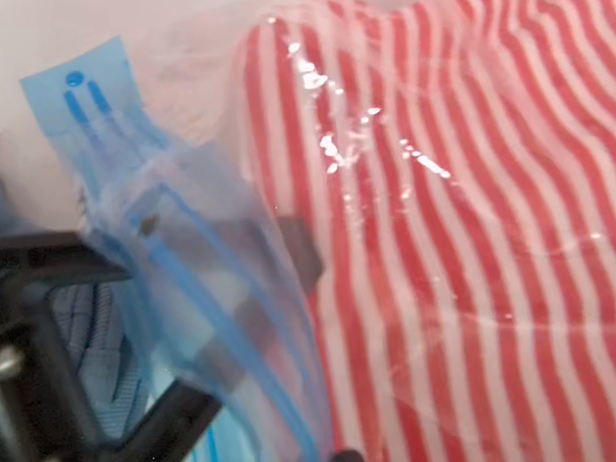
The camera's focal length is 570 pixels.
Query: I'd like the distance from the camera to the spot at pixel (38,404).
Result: Approximately 4.8 in.
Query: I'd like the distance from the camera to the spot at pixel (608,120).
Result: Approximately 7.5 in.
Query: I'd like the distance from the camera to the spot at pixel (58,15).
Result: Approximately 13.7 in.
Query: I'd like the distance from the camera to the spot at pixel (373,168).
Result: Approximately 8.1 in.
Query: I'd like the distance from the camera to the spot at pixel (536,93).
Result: Approximately 8.0 in.
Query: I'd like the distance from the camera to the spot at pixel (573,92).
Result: Approximately 7.8 in.
